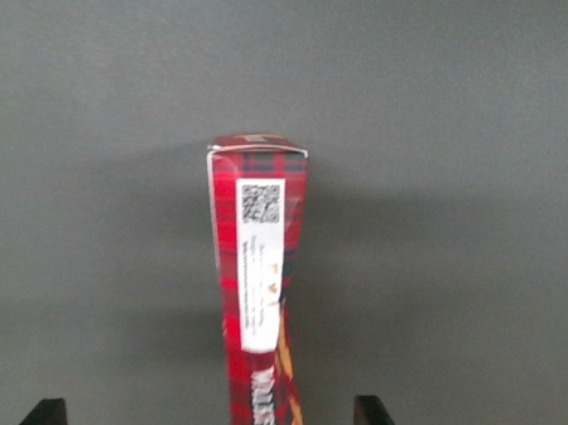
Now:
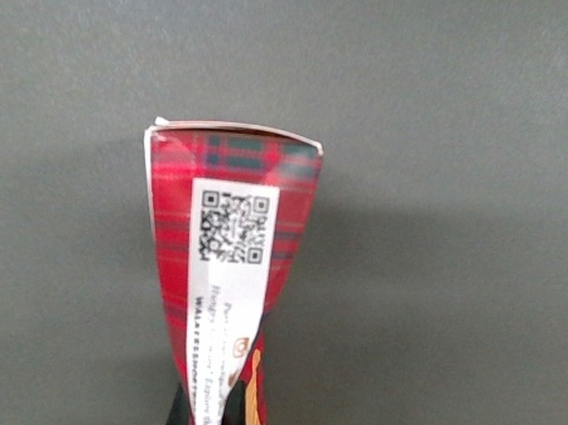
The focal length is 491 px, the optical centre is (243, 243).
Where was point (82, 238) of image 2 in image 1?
[157, 216]
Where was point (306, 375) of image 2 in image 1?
[327, 321]
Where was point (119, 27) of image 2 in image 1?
[187, 56]
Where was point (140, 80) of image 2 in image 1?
[202, 96]
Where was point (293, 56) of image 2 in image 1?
[319, 75]
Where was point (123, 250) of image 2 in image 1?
[188, 225]
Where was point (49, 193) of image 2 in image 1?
[133, 182]
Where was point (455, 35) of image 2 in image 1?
[446, 57]
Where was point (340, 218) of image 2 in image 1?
[354, 200]
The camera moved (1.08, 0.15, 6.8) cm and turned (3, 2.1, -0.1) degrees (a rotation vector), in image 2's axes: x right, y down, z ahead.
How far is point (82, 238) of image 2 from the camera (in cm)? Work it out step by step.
Same point in image 1: (157, 216)
Lens distortion: small
Without the rotation = (157, 216) rotated by (-3, -2.1, 0.1) degrees = (138, 241)
Shift in x = 138 - 82 = 56 px
Pixels from centre = 138 - 243 = -105 px
Depth = (focal length × move right - pixels from centre × move ahead) / shift = (491 × 1.08 - (-105) × 6.8) / 56 = (530.28 - (-714)) / 56 = 1244.28 / 56 = 22.2 cm
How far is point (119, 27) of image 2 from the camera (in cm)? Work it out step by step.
Same point in image 1: (187, 56)
Lens distortion: small
Without the rotation = (187, 56) rotated by (-3, -2.1, 0.1) degrees = (170, 84)
Shift in y = 84 - 27 = 57 px
Pixels from centre = 84 - 243 = -159 px
Depth = (focal length × move down - pixels from centre × move ahead) / shift = (491 × 0.15 - (-159) × 6.8) / 57 = (73.65 - (-1081.2)) / 57 = 1154.85 / 57 = 20.3 cm
